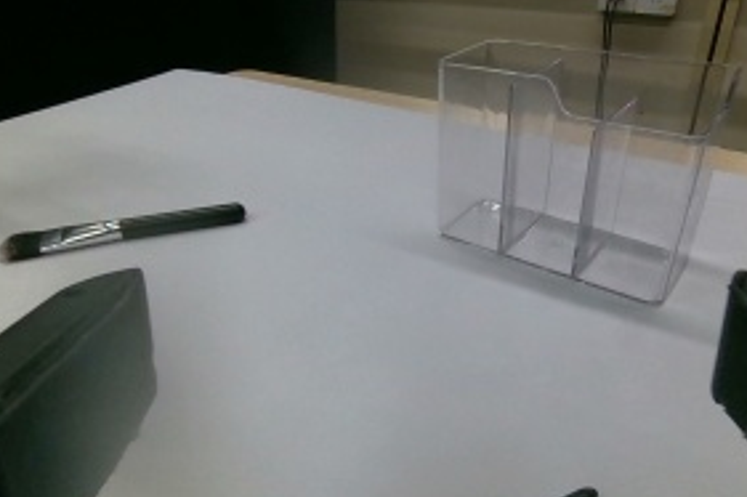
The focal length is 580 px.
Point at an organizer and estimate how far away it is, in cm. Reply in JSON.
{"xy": [578, 128], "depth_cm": 25.5}
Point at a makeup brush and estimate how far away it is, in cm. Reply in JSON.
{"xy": [30, 243], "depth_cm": 33.2}
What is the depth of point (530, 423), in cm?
21.5
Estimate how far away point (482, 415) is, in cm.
22.0
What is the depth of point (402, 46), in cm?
169.8
